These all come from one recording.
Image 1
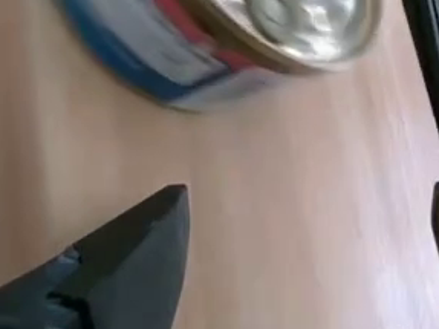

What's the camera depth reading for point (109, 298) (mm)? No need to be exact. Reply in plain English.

Roughly 67 mm from the viewpoint.

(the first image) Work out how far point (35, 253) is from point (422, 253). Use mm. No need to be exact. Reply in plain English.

Just about 153 mm.

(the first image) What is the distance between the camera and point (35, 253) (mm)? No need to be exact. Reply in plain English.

Close to 110 mm.

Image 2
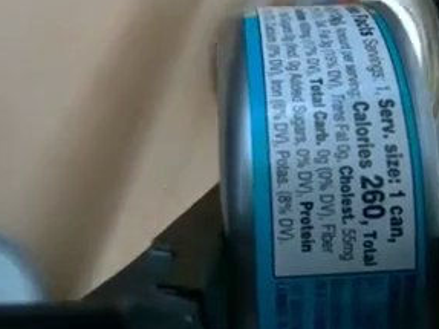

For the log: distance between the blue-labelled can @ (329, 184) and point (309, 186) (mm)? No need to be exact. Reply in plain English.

About 3 mm.

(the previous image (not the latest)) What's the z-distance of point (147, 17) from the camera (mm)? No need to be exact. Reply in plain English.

Approximately 101 mm.

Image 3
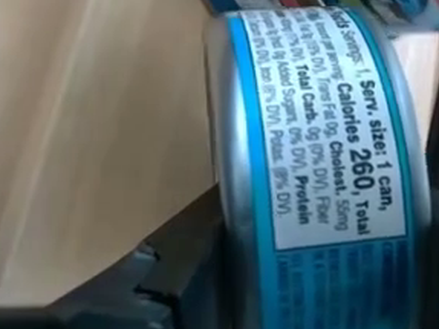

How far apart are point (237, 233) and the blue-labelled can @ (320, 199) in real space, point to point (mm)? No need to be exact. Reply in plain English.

Straight line: 15 mm.

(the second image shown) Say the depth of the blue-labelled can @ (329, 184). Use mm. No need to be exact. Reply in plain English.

Close to 76 mm.

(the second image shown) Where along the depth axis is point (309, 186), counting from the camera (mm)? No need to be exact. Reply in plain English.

Roughly 76 mm.

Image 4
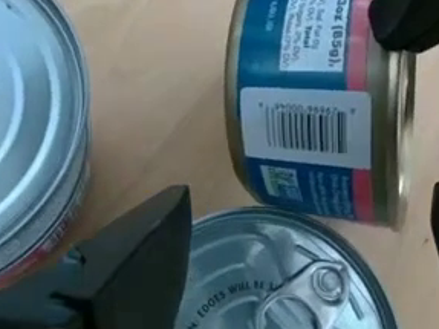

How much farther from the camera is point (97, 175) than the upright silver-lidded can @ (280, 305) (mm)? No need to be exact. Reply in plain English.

Roughly 28 mm.

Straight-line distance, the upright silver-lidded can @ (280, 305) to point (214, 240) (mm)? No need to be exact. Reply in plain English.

My estimate is 27 mm.

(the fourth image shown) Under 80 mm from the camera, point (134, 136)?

no

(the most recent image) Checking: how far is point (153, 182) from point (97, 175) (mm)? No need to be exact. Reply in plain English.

~19 mm

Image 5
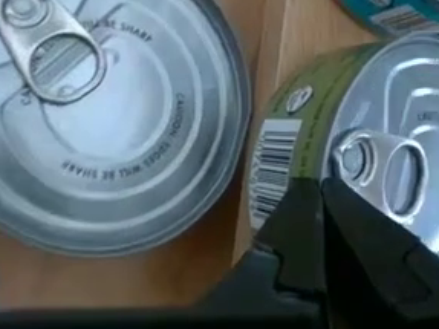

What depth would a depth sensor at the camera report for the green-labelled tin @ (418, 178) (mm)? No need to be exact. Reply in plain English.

Somewhere near 129 mm.

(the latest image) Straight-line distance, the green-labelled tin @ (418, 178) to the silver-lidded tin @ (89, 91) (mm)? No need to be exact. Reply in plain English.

It comes to 91 mm.

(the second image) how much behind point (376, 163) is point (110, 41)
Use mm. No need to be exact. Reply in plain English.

Looks like 179 mm.

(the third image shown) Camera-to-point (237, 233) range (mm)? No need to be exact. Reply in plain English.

About 84 mm.

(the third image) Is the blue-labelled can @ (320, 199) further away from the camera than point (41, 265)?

no

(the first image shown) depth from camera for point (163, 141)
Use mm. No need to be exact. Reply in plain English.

It's about 130 mm away.

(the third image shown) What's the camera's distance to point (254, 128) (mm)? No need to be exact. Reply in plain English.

I'd say 84 mm.

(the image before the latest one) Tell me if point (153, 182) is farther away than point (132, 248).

yes

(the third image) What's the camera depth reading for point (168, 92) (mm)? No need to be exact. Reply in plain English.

Roughly 151 mm.

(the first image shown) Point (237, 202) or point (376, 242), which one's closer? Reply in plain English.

Point (237, 202) is closest.

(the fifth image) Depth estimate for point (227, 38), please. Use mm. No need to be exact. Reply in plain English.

154 mm, roughly.

